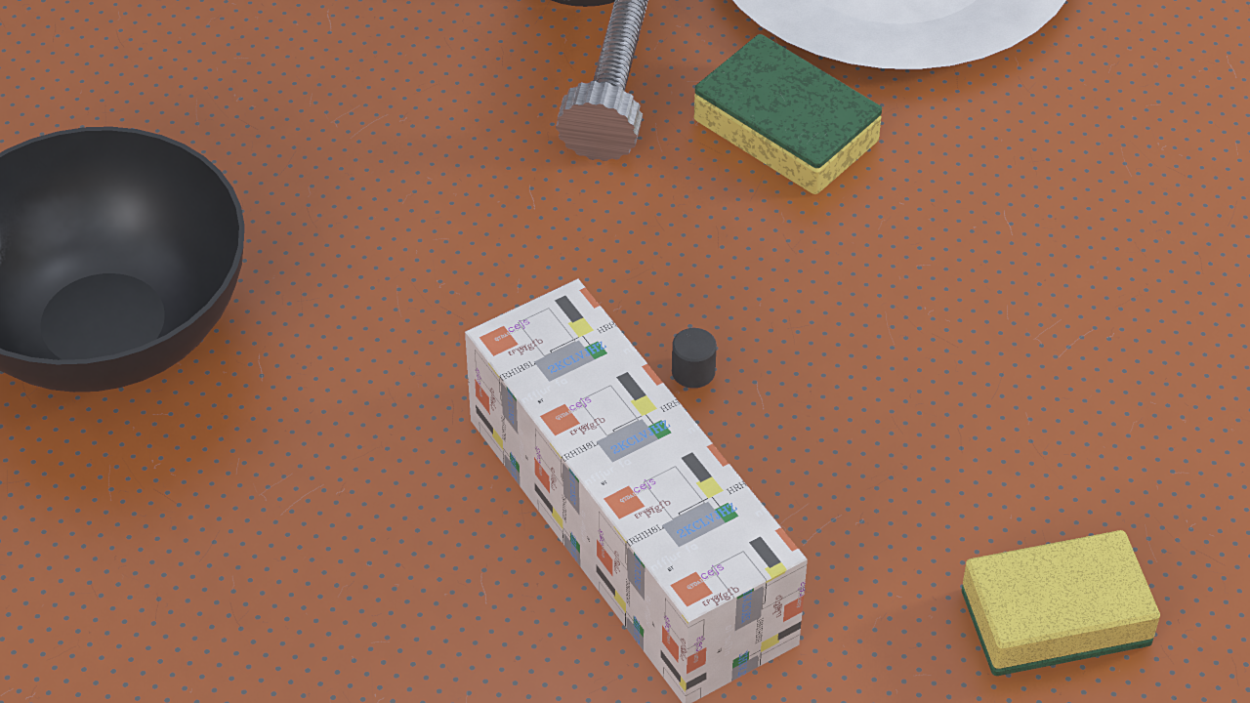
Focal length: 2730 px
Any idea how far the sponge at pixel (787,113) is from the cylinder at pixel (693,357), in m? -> Roughly 0.19m.
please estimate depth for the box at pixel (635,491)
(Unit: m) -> Roughly 1.35m.
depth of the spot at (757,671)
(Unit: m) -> Roughly 1.38m.
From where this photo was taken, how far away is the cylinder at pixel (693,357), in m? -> Roughly 1.47m.
